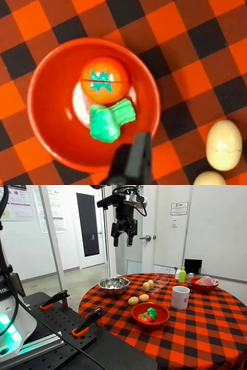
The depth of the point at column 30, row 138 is 52.7 centimeters.
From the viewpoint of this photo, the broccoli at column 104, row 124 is 44.2 centimeters away.
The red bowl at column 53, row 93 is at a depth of 48.7 centimeters.
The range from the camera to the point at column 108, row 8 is 48.5 centimeters.
